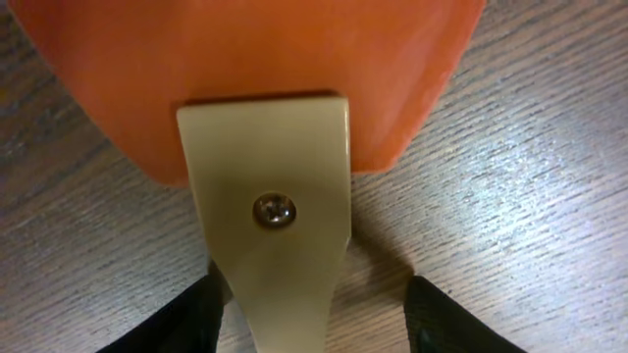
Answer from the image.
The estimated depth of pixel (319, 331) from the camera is 3.6 inches.
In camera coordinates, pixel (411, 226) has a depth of 3.5 inches.
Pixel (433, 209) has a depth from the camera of 3.5 inches.
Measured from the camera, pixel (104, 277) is 3.7 inches away.
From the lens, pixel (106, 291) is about 3.8 inches away.
